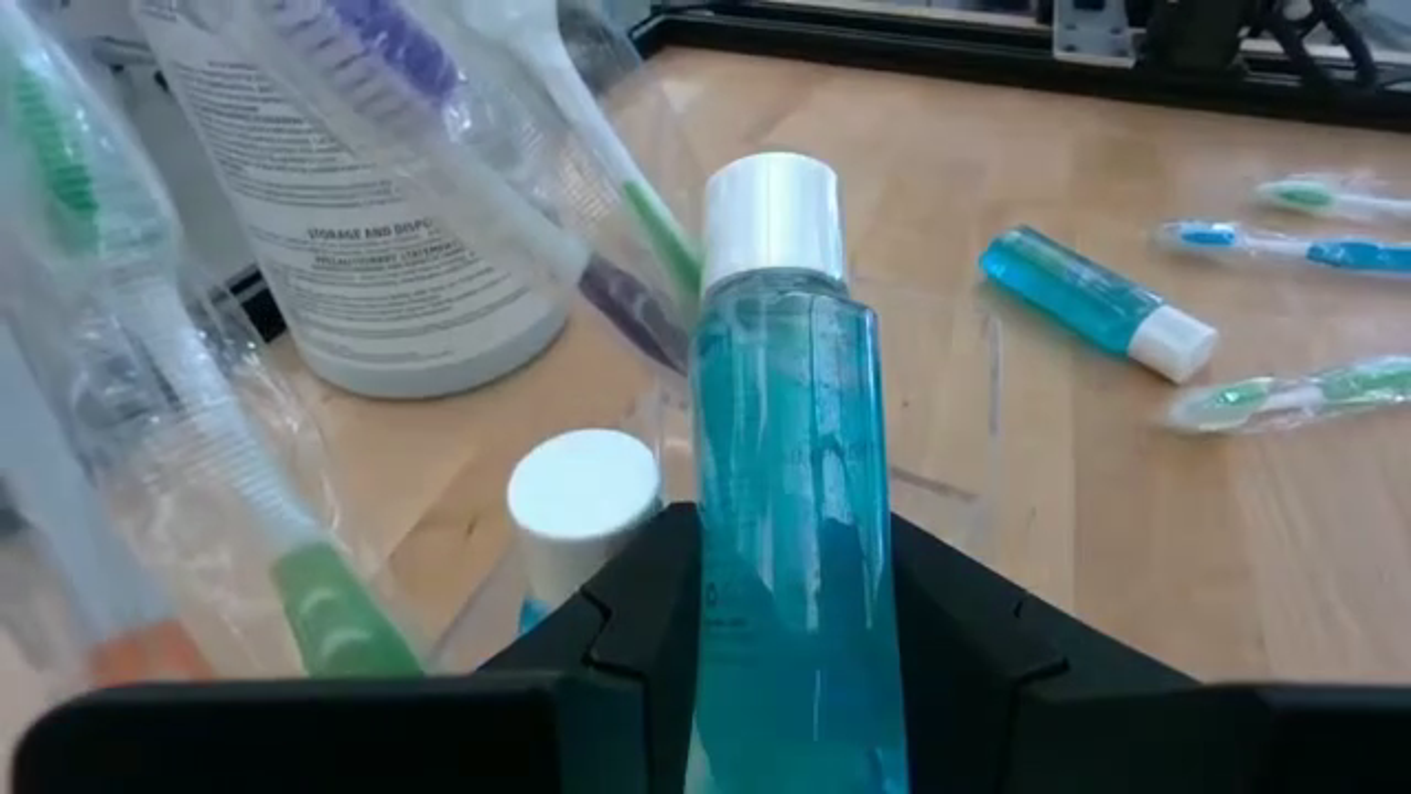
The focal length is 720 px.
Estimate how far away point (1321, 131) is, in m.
0.428
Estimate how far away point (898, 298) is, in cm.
30.0
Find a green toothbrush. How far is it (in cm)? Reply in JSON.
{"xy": [1262, 404], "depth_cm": 24.2}
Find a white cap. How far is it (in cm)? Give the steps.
Pixel: (585, 484)
Opposite edges: (520, 552), (639, 441)
Size in pixels = √((639 - 520)² + (552 - 441)²) = 163 px
Real size ≈ 2.2 cm
Depth = focal length · real size / size in pixels = 720 · 2.2 / 163 = 9.7 cm
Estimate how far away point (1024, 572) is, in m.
0.201
